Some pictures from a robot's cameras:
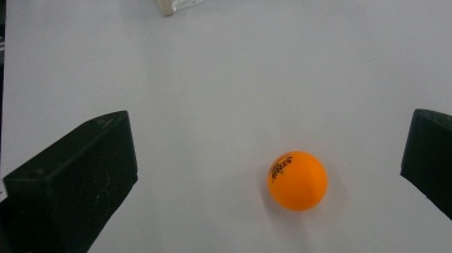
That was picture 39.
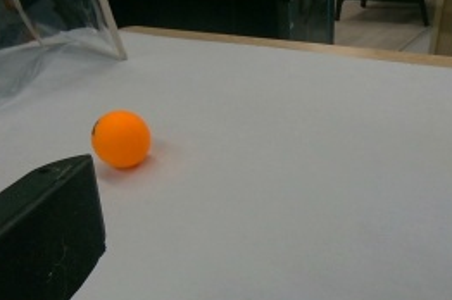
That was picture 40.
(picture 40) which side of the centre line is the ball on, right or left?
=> Left
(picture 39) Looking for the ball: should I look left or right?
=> Right
